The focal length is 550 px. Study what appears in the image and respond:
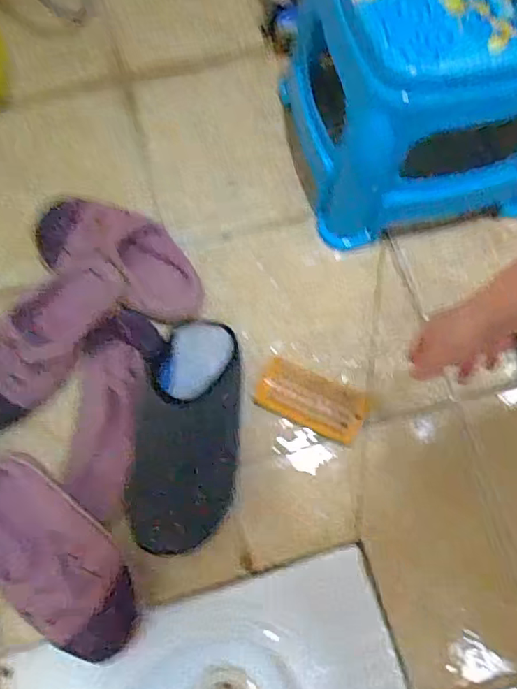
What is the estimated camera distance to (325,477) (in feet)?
2.164

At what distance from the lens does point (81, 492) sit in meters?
0.608

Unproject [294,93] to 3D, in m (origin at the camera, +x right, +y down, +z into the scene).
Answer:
(0.050, -0.347, 0.763)

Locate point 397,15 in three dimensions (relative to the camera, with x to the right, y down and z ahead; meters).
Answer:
(0.136, -0.323, 0.542)

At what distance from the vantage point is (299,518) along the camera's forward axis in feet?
2.114

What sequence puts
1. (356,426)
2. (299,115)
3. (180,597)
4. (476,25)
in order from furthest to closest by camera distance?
(299,115) > (356,426) > (180,597) > (476,25)

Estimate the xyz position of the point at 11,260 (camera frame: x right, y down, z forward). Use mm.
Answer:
(-340, -116, 759)

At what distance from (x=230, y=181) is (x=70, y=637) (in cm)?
62.6

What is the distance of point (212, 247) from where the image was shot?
2.434 ft

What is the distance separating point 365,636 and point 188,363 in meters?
0.366

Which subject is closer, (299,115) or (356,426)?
(356,426)

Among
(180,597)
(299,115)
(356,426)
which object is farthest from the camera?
(299,115)

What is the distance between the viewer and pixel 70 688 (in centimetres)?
59.1

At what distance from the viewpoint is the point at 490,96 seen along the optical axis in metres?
0.564

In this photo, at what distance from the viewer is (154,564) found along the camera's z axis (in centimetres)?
59.4

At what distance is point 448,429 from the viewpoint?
68.2cm

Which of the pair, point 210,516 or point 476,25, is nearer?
point 476,25

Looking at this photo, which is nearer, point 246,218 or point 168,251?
point 168,251

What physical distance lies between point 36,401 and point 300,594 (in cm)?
37.2

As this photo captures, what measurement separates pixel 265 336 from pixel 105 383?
0.668 ft

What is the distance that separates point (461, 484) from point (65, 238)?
1.879ft

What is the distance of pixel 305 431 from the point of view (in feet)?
2.194

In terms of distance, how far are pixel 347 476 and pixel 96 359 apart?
12.88 inches
